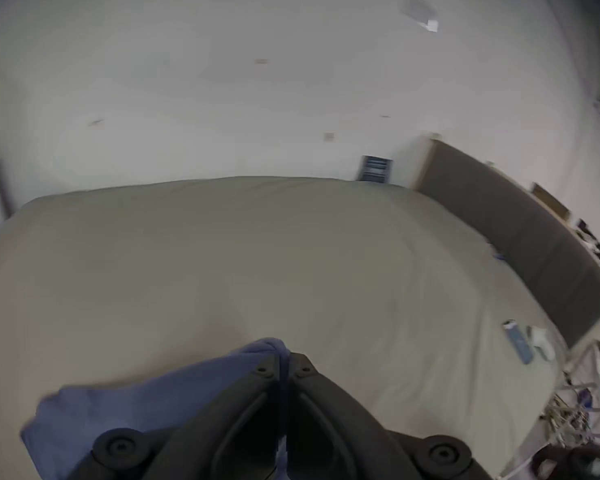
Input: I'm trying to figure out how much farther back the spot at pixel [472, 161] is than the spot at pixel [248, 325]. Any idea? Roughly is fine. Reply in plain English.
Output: The gap is 19 in.
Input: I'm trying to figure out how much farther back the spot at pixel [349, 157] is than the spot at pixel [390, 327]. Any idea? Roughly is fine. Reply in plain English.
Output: The gap is 26 in.
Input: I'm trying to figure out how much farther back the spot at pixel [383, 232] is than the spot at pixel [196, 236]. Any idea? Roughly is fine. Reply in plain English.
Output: The gap is 7 in.
